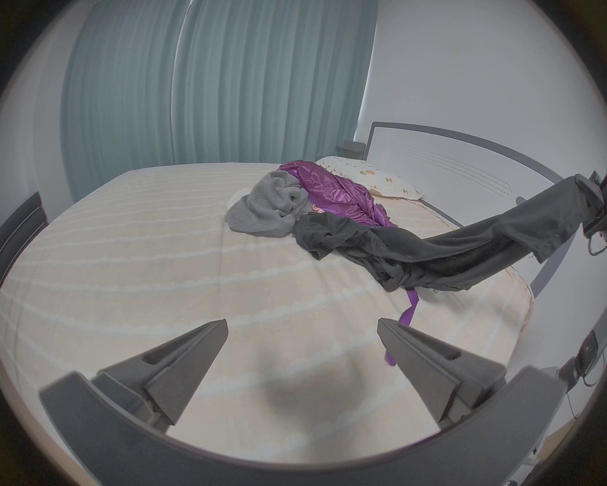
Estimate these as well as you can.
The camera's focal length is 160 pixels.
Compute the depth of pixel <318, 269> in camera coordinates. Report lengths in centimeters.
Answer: 29.6 centimeters
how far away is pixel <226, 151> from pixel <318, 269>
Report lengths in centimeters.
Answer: 145.1 centimeters
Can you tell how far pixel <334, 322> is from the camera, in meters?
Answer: 0.213 meters
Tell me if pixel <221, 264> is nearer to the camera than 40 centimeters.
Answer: yes
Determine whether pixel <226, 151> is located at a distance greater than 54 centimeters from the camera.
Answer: yes
